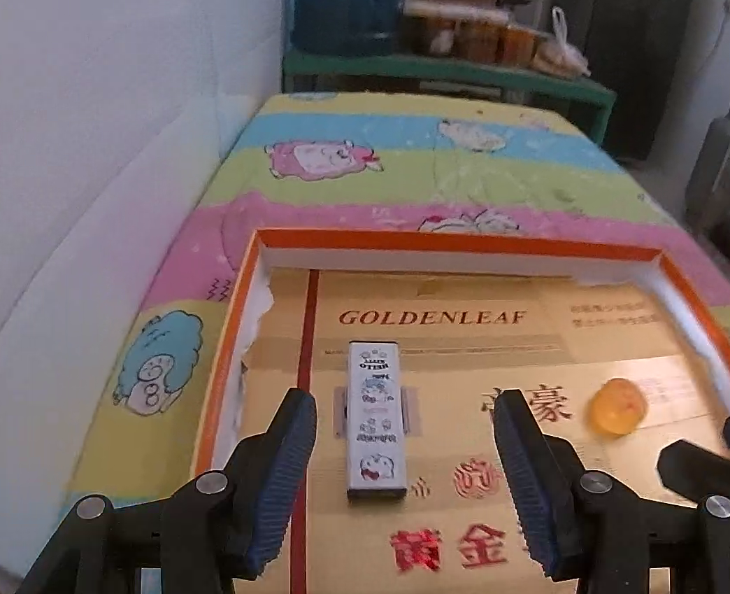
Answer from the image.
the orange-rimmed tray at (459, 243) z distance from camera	27.4 cm
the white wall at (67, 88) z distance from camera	16.0 cm
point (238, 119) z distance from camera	51.0 cm
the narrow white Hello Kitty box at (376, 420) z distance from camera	18.6 cm
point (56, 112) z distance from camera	15.6 cm
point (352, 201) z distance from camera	36.4 cm
